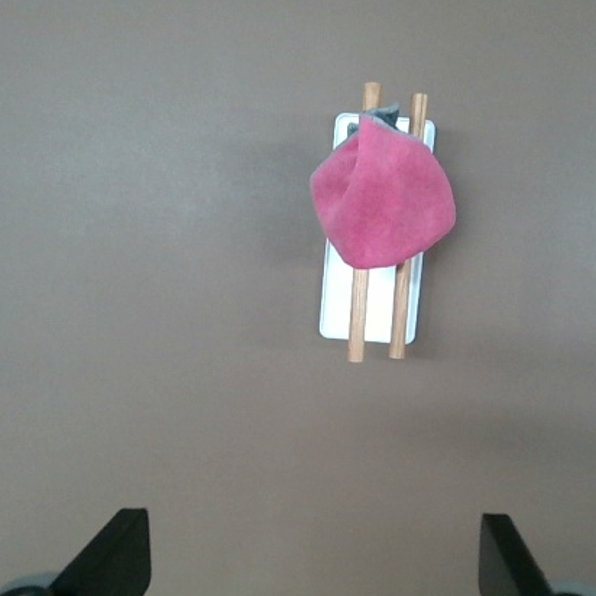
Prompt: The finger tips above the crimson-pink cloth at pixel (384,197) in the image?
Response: No

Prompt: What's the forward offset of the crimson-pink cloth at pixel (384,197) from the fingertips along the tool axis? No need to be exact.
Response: Around 12 inches

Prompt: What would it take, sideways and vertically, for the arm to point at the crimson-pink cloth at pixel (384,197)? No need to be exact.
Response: Right: 1 inch; up: 6 inches

